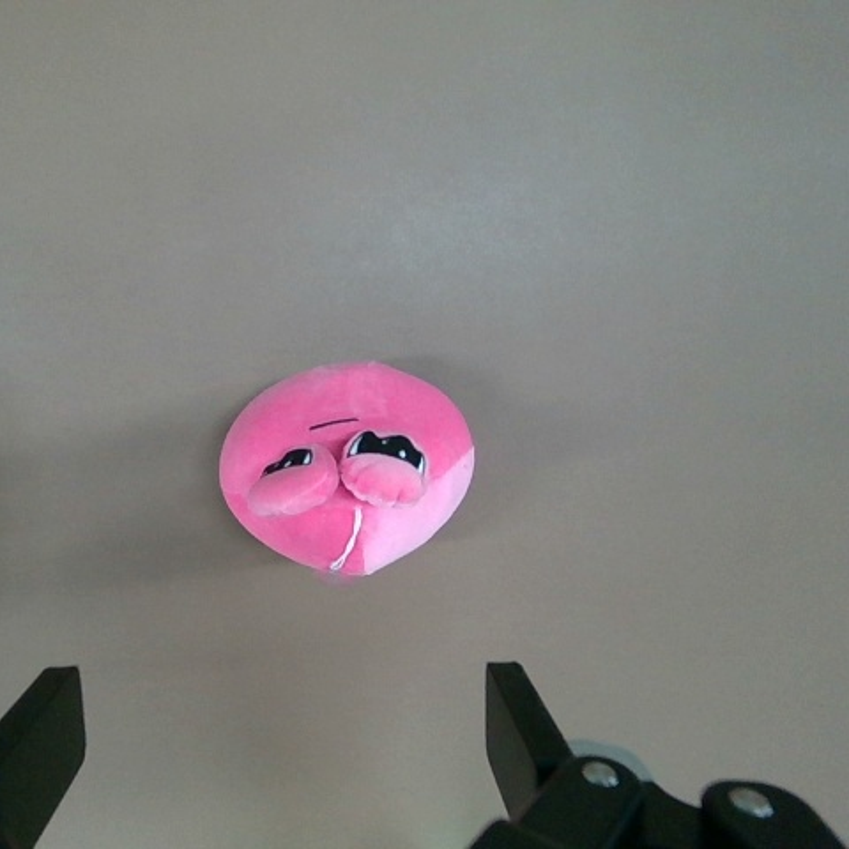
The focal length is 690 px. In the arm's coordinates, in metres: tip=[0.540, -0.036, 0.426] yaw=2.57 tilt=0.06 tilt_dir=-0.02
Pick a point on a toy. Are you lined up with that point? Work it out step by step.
Toy: at (347, 464)
Where the gripper would land: (330, 463)
Gap right in the image ~ 0.011 m
Gap up in the image ~ -0.002 m
Image right, in the arm's axes = (cos(yaw), sin(yaw)) = (cos(2.57), sin(2.57)) = (-0.841, 0.541)
Image up, in the arm's axes = (-sin(yaw), cos(yaw)) = (-0.541, -0.841)
Move = gap right * image right + gap up * image up = 0.011 * (-0.841, 0.541) + (-0.002) * (-0.541, -0.841) = (-0.008, 0.008) m
Goal = tip + move = (0.540, -0.036) + (-0.008, 0.008) = (0.532, -0.028) m
Distance to move = sqrt((-0.008)**2 + 0.008**2) = 0.011 m
Lined up (within 0.02 m)? 0.011 < 0.02, so yes
